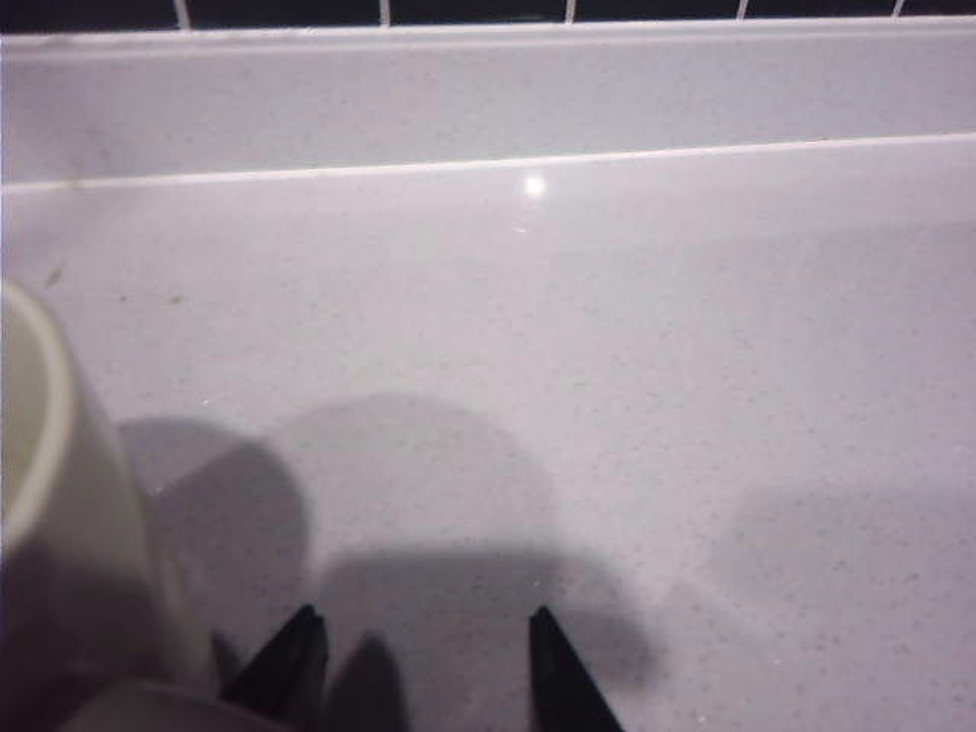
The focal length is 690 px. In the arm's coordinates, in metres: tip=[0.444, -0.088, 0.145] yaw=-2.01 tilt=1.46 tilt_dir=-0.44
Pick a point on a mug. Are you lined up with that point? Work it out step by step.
Mug: at (63, 549)
Where the gripper would land if lowered vertically: below the image
Gap right in the image ≈ -0.038 m
Gap up in the image ≈ -0.006 m, after correcting for the viewing angle (in raw pixels, the point is above the landing spot)
Image right, in the arm's axes = (cos(yaw), sin(yaw)) = (cos(-2.01), sin(-2.01)) = (-0.425, -0.905)
Image up, in the arm's axes = (-sin(yaw), cos(yaw)) = (0.905, -0.425)
Move = gap right · image right + gap up · image up = -0.038 · (-0.425, -0.905) + (-0.006) · (0.905, -0.425) = (0.011, 0.037) m
Goal = tip + move = (0.444, -0.088) + (0.011, 0.037) = (0.455, -0.051) m
Distance to move = √(0.011² + 0.037²) = 0.039 m
Lined up (within 0.02 m)? 0.039 ≥ 0.02, so no
